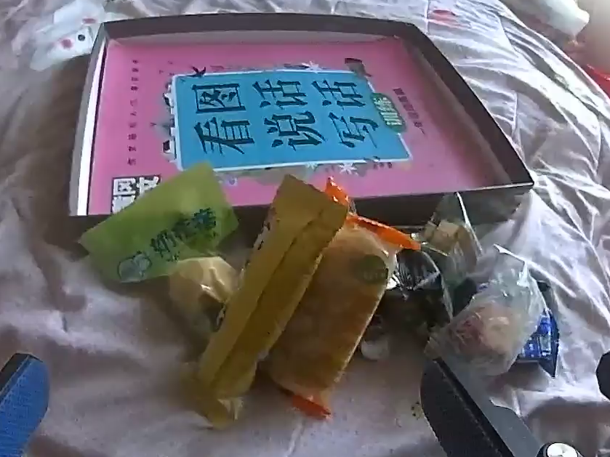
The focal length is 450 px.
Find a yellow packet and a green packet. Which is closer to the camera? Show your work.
Yellow packet: pixel (304, 222), depth ≈ 18.4 cm
Green packet: pixel (178, 219), depth ≈ 22.8 cm
Depths: 18.4 < 22.8
Closer: yellow packet
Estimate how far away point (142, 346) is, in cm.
20.9
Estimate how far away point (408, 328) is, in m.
0.23
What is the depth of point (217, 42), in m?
0.39
